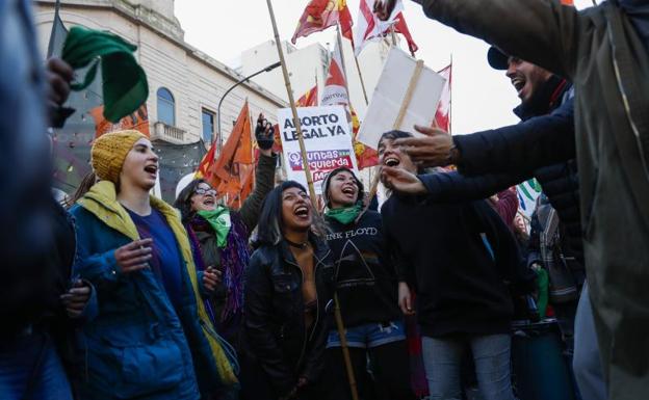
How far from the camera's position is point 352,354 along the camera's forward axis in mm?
3996

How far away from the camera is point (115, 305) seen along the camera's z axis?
269 centimetres

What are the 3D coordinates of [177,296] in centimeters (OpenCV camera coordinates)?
(-79, 52, 299)

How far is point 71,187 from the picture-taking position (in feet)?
18.5

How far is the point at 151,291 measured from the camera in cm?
272

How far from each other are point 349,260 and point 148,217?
1611 mm

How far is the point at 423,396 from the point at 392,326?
0.66 meters

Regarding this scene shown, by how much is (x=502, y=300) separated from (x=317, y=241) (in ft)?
4.95

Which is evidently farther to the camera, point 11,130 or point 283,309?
point 283,309

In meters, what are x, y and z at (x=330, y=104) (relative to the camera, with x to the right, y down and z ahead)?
(0.10, -1.61, 9.42)

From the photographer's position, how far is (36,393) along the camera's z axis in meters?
2.17

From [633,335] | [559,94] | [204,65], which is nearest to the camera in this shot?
[633,335]

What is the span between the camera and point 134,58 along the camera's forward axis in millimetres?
1524

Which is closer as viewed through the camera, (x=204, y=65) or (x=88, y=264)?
(x=88, y=264)

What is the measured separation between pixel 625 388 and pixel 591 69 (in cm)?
83

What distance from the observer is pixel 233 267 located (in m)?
4.54

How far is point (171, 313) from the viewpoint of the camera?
9.01ft

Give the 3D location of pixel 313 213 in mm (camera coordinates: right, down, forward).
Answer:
(-87, 108, 4457)

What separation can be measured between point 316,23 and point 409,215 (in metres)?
7.03

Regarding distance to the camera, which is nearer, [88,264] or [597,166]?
[597,166]

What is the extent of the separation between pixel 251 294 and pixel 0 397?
192 centimetres

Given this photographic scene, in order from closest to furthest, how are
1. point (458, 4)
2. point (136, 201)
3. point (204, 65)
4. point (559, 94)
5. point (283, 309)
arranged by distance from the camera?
point (458, 4), point (559, 94), point (136, 201), point (283, 309), point (204, 65)

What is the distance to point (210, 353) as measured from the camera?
3049 millimetres
